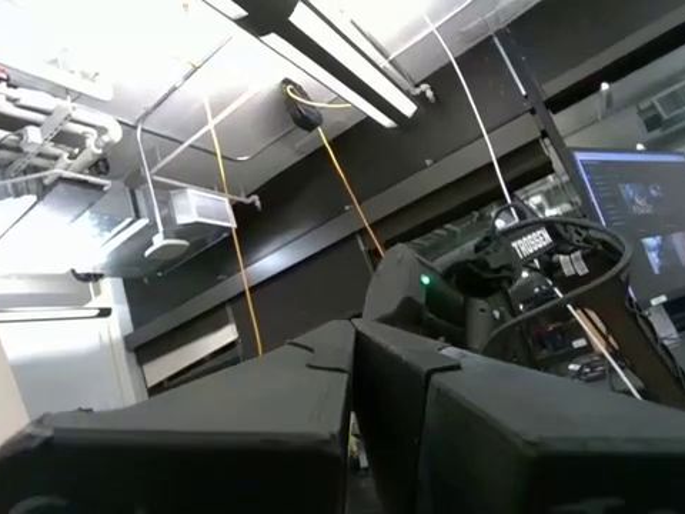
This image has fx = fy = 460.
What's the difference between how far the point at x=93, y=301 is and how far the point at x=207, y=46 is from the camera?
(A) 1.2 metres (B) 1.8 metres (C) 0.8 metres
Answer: A
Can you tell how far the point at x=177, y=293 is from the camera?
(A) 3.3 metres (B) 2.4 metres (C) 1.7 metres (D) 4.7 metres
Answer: A
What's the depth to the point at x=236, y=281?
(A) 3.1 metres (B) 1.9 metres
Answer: A
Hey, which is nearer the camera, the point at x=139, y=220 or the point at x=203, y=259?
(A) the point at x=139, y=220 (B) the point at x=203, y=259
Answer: A
